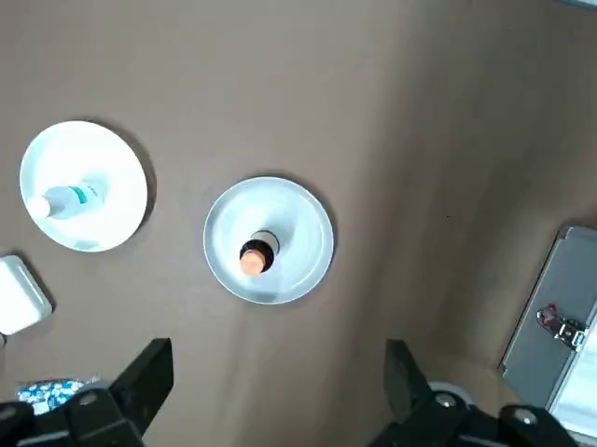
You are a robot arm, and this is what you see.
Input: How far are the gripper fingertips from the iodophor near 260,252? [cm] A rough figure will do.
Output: Approximately 29cm
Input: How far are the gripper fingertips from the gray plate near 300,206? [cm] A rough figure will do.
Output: Approximately 36cm
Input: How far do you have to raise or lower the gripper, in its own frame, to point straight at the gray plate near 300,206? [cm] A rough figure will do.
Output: 4cm up
